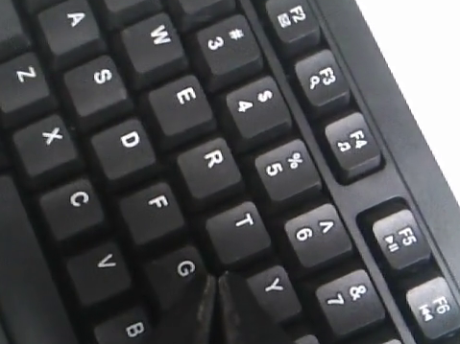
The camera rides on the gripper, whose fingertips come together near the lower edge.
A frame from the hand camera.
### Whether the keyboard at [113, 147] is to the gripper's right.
no

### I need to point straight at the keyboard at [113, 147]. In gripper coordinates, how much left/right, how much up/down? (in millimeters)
left: 28 and up: 42

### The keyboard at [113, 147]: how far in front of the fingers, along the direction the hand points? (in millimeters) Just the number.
26

